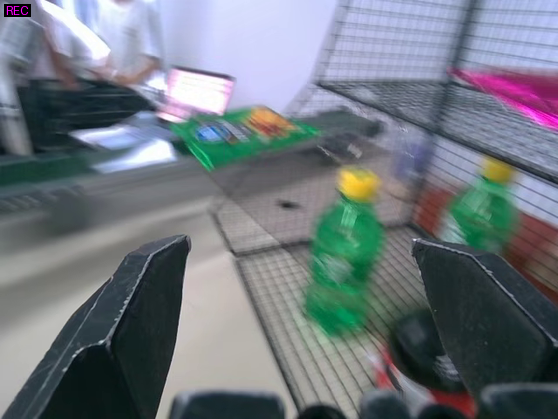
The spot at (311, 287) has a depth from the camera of 33.7 centimeters.
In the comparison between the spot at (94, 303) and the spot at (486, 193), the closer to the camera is the spot at (94, 303).
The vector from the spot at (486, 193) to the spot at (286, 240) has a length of 24.1 centimeters.
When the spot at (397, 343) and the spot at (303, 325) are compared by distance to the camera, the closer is the spot at (397, 343).
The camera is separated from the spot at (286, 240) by 46.3 centimeters.
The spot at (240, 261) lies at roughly 42.5 centimeters from the camera.
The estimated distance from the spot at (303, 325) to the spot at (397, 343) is 13.6 centimeters.
